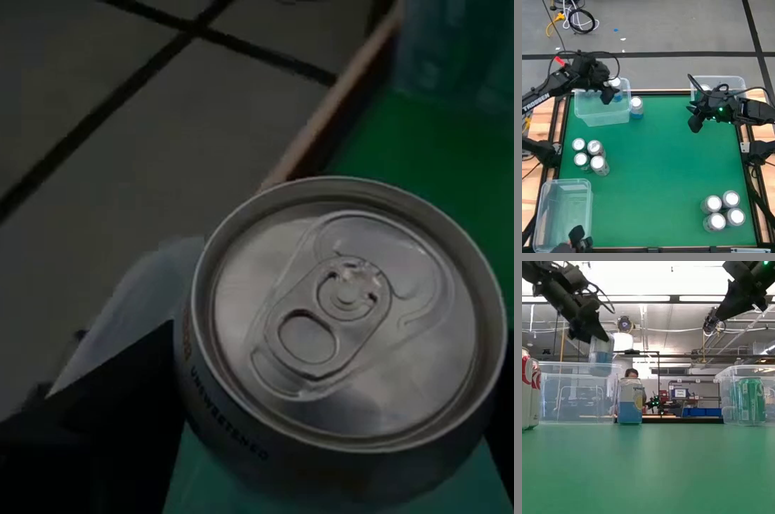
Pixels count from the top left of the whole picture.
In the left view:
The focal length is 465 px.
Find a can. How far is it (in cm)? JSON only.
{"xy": [343, 332], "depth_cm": 7.7}
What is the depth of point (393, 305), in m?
0.08
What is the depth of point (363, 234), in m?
0.09
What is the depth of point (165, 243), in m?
1.39
